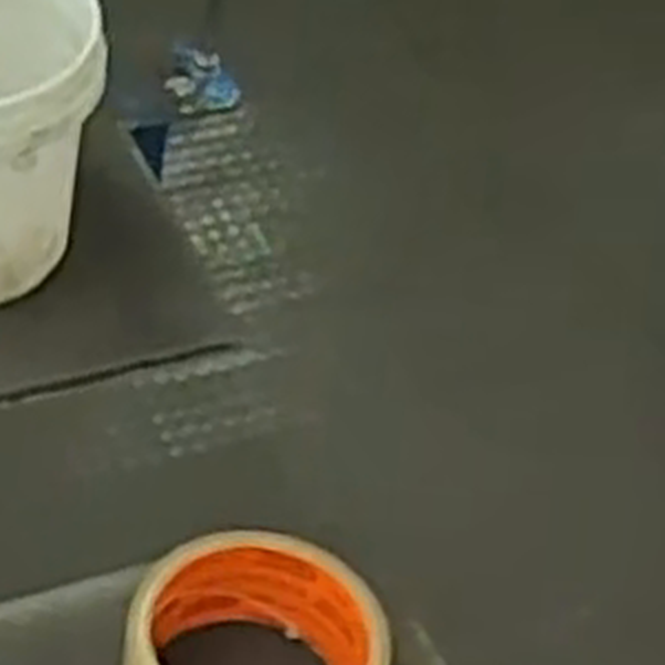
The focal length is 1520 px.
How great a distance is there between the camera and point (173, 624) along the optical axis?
56.8cm

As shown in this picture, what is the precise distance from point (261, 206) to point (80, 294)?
1.314m

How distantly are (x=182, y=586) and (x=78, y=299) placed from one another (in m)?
0.170

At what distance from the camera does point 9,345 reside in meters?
0.663

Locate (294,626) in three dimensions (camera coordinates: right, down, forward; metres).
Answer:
(-0.014, 0.112, 0.578)

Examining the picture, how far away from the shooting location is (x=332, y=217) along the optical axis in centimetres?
205.0

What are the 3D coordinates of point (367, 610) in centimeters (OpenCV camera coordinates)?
(1.3, 9.9, 54.0)

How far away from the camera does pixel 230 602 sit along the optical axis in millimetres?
568

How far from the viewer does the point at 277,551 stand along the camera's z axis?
0.551 meters

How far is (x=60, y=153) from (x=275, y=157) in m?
1.446

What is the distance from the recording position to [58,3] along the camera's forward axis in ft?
2.187

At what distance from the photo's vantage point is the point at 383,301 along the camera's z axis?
1963 millimetres

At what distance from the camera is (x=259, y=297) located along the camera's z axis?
1.839 meters

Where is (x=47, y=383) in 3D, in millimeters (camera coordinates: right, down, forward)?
(-124, 22, 656)

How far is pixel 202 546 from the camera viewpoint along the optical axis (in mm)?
546

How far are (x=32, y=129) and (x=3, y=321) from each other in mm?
99
